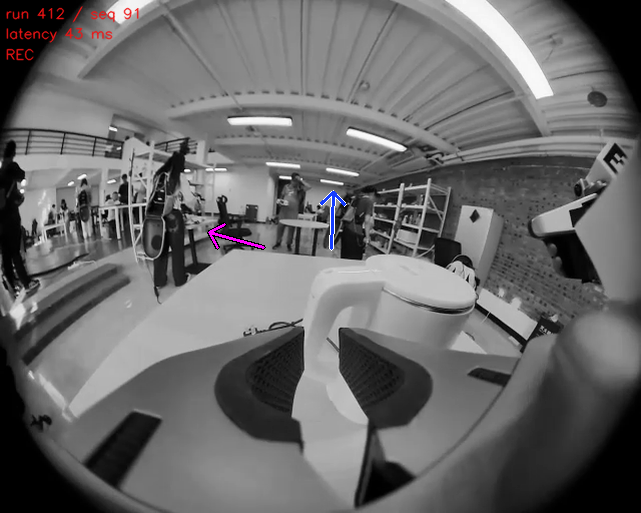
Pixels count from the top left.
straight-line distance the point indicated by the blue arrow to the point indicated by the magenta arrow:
13.7 ft
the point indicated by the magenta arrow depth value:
11.5 ft
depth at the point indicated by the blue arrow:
17.3 ft
